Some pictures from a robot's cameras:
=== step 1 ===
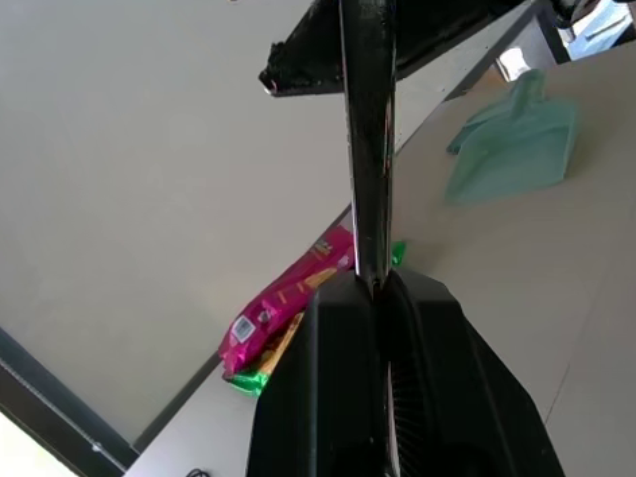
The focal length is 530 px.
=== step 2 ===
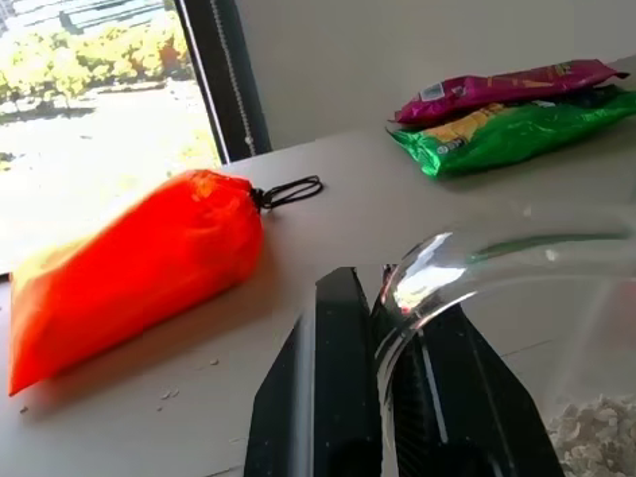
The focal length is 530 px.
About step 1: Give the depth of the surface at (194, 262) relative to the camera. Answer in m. 0.764
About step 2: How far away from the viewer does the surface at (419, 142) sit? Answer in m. 0.464
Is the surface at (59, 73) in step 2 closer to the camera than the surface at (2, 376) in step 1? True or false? false
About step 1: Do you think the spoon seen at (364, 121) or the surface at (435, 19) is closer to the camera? spoon seen at (364, 121)
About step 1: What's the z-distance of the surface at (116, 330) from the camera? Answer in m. 0.731
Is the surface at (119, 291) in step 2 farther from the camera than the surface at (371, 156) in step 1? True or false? true
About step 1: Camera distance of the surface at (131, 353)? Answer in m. 0.741
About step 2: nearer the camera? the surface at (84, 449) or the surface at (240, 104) surface at (84, 449)
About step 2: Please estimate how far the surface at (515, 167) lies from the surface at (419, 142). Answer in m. 0.084
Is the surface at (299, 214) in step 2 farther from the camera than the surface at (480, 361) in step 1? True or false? true
